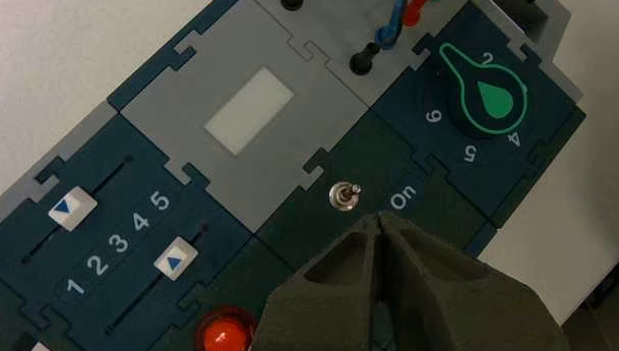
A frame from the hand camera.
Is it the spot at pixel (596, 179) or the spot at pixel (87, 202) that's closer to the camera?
the spot at pixel (87, 202)

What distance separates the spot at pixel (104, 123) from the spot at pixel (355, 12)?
15.5 centimeters

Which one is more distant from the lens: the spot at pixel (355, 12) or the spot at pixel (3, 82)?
the spot at pixel (3, 82)

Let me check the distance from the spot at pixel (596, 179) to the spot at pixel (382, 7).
24.3 centimeters

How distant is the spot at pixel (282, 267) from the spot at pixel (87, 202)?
10.5 centimeters

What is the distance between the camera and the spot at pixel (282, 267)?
25.0 centimeters

